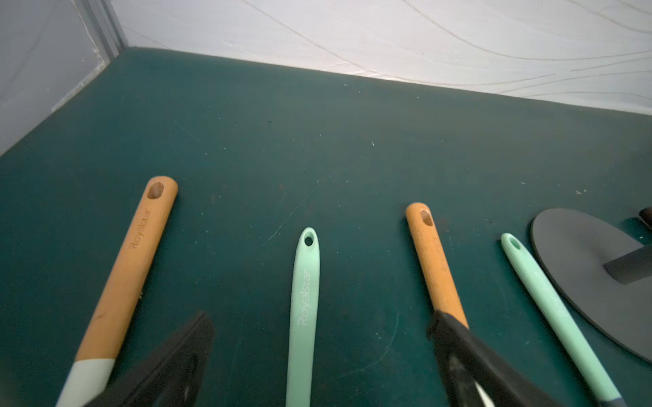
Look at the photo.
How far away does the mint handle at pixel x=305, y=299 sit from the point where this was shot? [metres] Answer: 0.15 metres.
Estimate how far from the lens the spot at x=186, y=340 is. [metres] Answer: 0.08 metres.
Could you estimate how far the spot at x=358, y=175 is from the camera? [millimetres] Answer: 246 millimetres.
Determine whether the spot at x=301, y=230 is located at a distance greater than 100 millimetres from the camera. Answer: Yes.
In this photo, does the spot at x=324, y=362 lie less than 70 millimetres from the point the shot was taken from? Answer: No.
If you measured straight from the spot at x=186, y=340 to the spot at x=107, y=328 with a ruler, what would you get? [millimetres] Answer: 91 millimetres.
